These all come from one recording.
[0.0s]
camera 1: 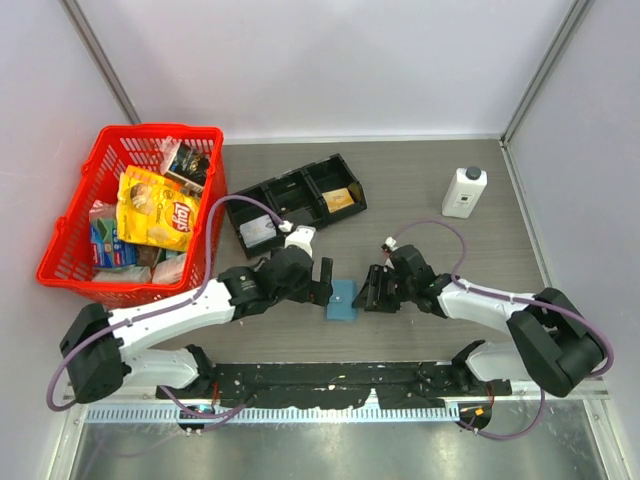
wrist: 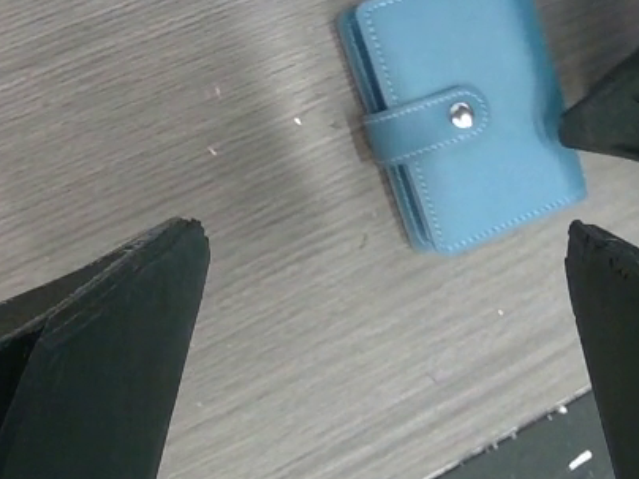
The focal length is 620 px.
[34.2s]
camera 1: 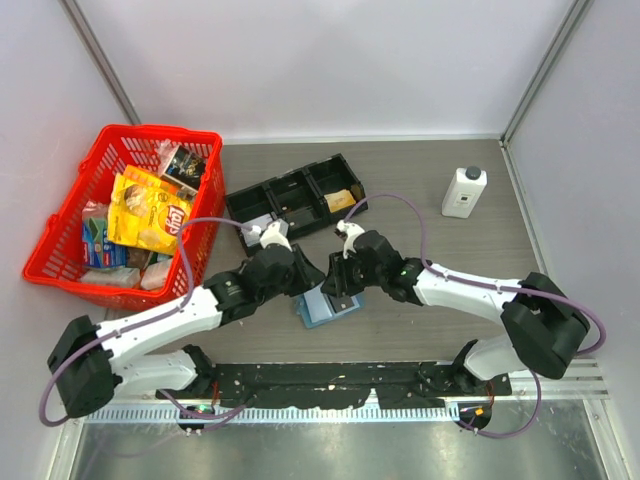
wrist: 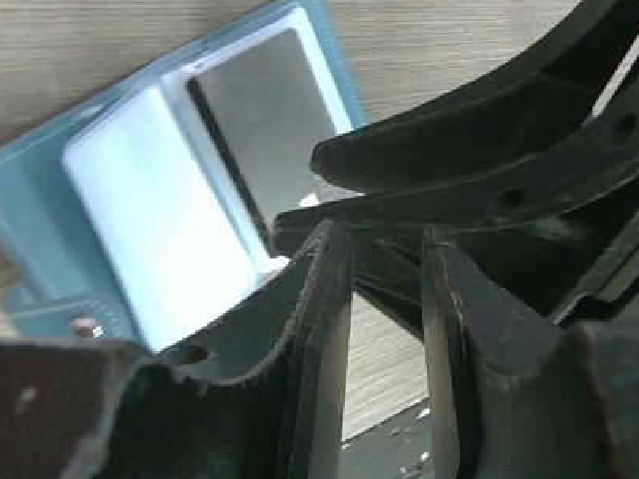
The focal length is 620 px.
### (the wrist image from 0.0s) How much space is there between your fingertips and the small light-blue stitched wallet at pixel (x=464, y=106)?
I'd put it at 4.2 inches.

